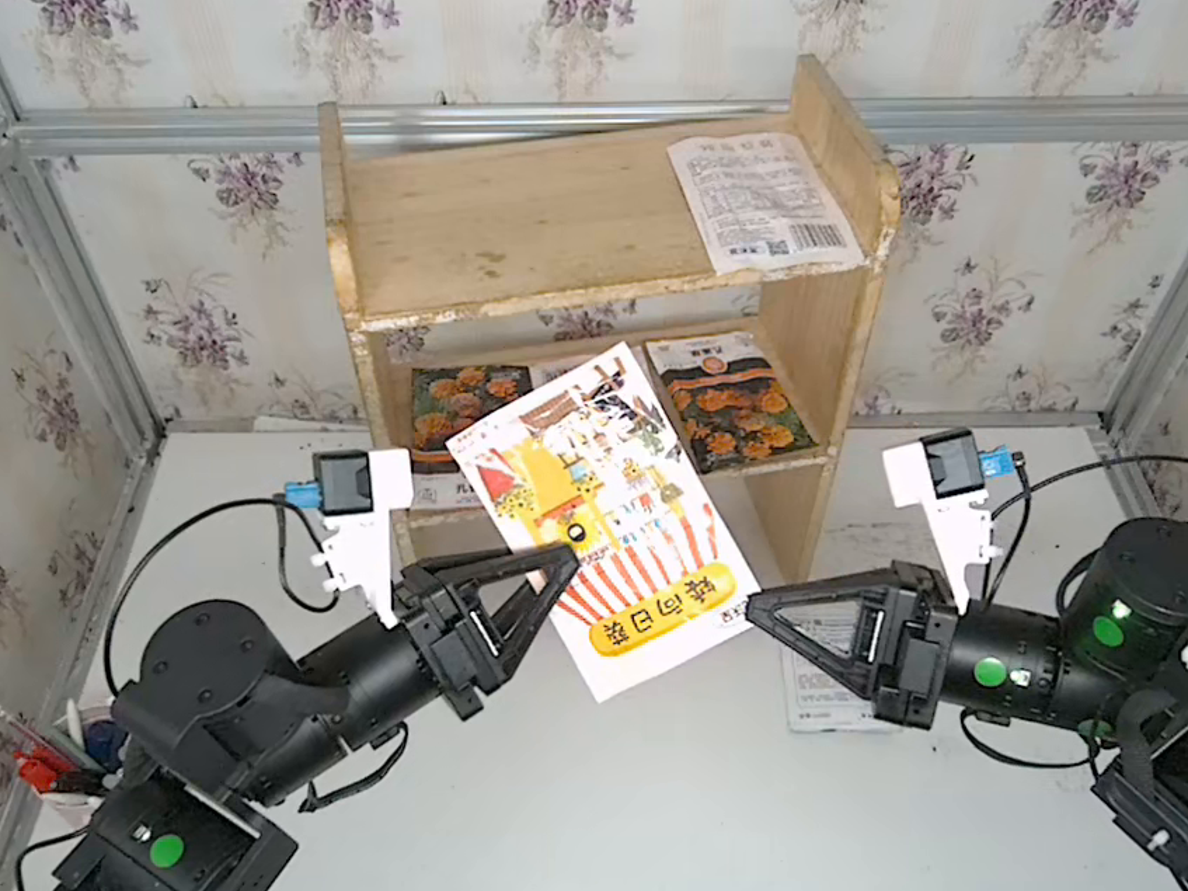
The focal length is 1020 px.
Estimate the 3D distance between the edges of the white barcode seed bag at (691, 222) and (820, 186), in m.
0.111
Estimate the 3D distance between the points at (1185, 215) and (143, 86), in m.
1.033
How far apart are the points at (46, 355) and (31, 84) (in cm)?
26.9
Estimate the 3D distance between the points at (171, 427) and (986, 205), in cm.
97.2
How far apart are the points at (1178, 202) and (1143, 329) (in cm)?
16.8
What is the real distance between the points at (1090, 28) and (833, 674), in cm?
72.6
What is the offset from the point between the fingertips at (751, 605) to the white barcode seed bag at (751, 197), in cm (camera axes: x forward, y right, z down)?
21.7, 3.2, -29.3
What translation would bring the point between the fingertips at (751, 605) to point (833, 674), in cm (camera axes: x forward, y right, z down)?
-2.0, 4.1, 3.5
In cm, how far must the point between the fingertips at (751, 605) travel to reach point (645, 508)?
7.9
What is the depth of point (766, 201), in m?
0.781
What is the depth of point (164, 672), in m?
0.444
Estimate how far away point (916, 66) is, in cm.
95.5
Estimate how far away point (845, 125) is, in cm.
77.3
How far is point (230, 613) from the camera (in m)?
0.459
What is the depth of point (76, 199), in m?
1.034
